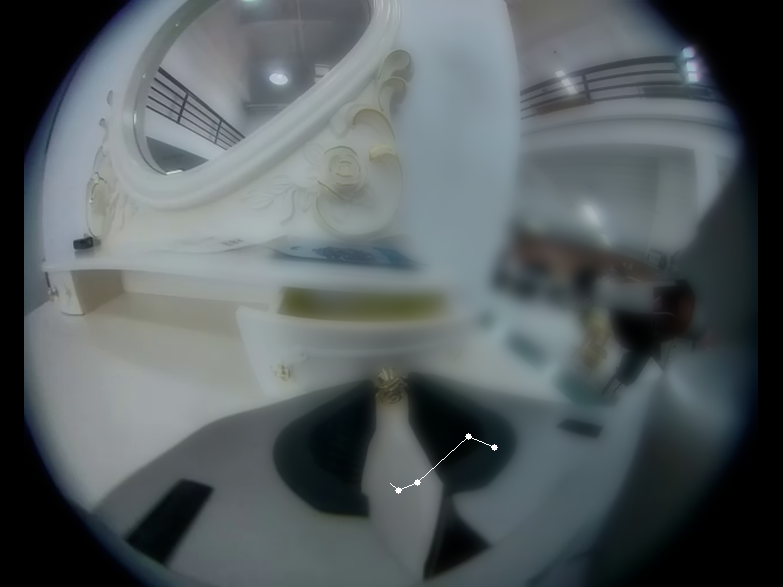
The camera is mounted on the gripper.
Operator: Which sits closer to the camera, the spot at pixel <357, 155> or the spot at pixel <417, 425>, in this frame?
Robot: the spot at pixel <417, 425>
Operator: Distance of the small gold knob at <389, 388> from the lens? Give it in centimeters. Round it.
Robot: 10 cm
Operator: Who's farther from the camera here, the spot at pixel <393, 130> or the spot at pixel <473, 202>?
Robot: the spot at pixel <473, 202>
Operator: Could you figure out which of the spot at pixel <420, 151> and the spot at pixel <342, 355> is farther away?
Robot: the spot at pixel <420, 151>
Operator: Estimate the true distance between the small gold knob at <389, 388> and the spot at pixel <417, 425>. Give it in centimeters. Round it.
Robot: 3 cm
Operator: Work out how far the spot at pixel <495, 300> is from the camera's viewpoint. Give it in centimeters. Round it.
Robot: 346 cm
